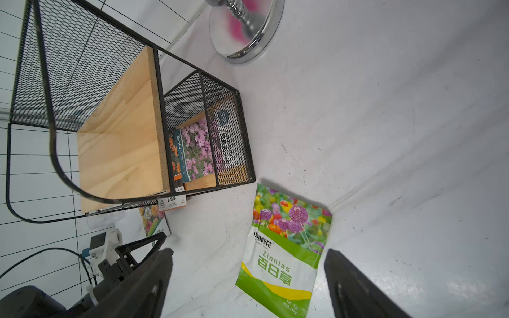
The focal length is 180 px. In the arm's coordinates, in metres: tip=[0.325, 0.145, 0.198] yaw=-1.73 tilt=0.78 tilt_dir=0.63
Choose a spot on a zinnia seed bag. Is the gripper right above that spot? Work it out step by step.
Zinnia seed bag: pixel (289, 232)
Where the gripper would land: (326, 205)
Gap right in the image ~ -0.053 m
Gap up in the image ~ -0.043 m
Image right, in the arm's axes = (cos(yaw), sin(yaw)) = (cos(-1.73), sin(-1.73)) = (-0.159, -0.987)
Image up, in the arm's axes = (-sin(yaw), cos(yaw)) = (0.987, -0.159)
Move = gap right * image right + gap up * image up = -0.053 * (-0.159, -0.987) + (-0.043) * (0.987, -0.159) = (-0.034, 0.059) m
Goal = tip + move = (0.325, 0.145) + (-0.034, 0.059) = (0.291, 0.204) m
Distance to move = sqrt((-0.034)**2 + 0.059**2) = 0.068 m
Lined up (within 0.02 m)? 0.068 >= 0.02, so no
